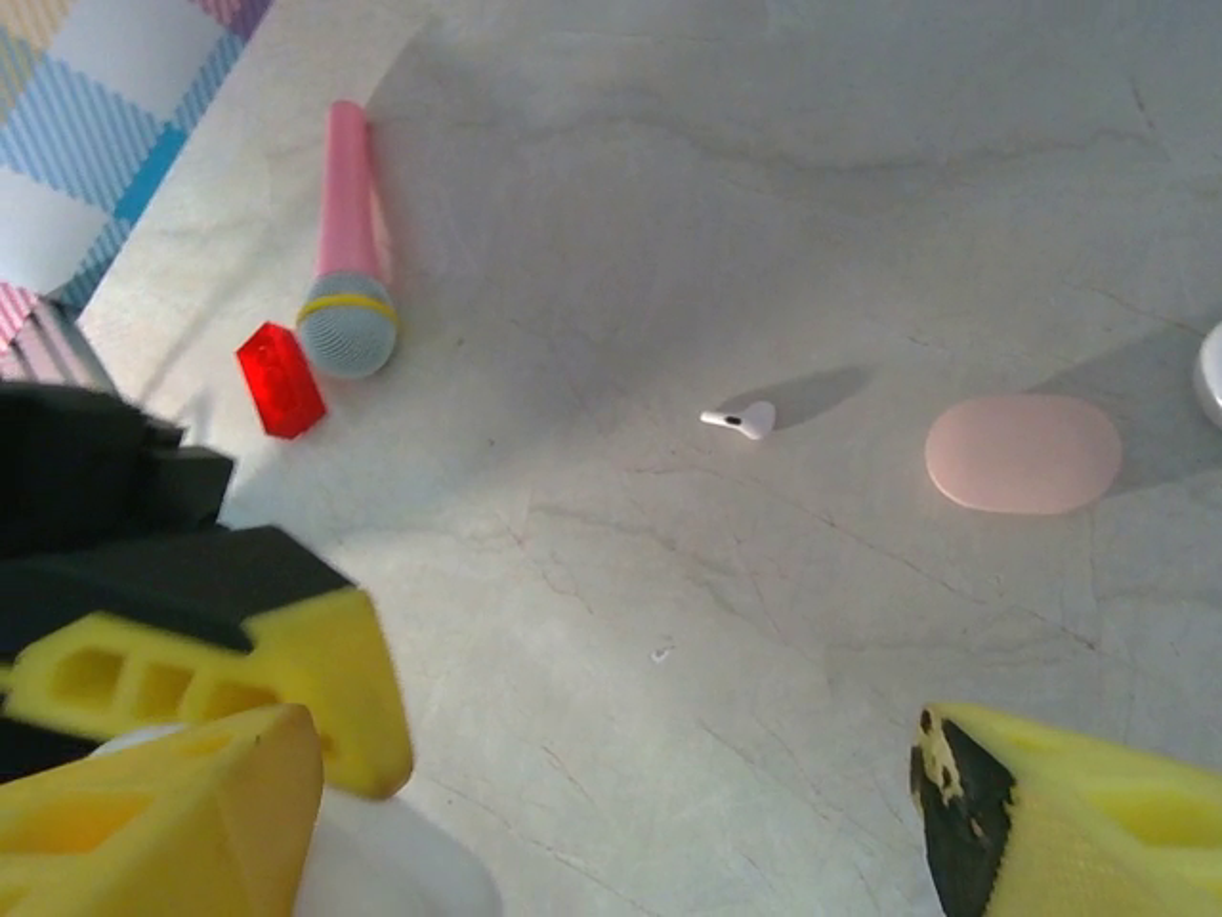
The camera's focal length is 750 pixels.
**Does nudging the red brick at (279,379) on its right side, as the camera sees it, move it closer or farther, relative to the loose earbud at (743,419)?**
farther

**Starting at the middle of the photo, does the path to the closed pink case at (1026,457) head away from or towards the left border?**
away from

**If the loose earbud at (743,419) started tipping sideways toward the toy microphone, which side of the loose earbud at (743,419), right or left as the camera sees it, would need a brace?**
left

**Suppose the image is cut in two down the middle and only the left piece is saved. Is the closed pink case at (1026,457) in the saved piece?**
no

**A curtain is lowered over the photo from its top edge. Which of the loose earbud at (743,419) or the toy microphone gets covered first?**
the toy microphone

